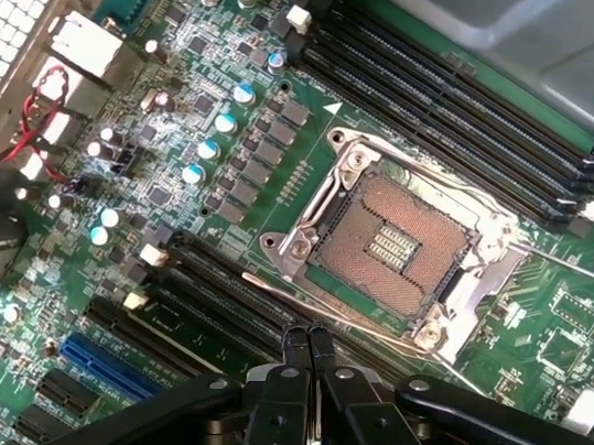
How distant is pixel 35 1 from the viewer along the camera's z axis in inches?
5.74

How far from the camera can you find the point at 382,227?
7.76 inches

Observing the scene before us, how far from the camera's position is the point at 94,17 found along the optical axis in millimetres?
177

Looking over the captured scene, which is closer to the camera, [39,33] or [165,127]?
[39,33]

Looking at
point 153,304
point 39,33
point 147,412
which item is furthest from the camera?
point 153,304

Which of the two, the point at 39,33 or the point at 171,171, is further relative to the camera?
the point at 171,171

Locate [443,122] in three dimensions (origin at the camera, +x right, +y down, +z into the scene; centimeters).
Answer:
(6.4, -4.4, 19.4)

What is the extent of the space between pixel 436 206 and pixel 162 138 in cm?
12.8

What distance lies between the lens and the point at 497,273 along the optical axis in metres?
0.19

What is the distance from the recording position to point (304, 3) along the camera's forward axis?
18.6 cm

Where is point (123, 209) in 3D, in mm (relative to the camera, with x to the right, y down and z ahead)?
(-79, -6, 194)

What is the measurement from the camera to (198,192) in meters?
0.20

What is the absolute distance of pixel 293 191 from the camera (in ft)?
0.64

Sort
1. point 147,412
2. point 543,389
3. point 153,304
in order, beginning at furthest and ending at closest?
1. point 543,389
2. point 153,304
3. point 147,412

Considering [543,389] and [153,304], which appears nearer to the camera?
[153,304]

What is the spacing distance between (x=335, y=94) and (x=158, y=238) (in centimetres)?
10.0

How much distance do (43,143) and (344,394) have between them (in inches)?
6.31

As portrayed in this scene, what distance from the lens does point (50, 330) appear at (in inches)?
7.71

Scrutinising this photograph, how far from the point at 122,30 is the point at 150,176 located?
0.07 metres

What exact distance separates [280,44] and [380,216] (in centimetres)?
8.9

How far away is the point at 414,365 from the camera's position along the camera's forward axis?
0.20 meters

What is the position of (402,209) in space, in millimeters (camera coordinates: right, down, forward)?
(47, -6, 196)

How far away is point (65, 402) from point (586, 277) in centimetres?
24.1
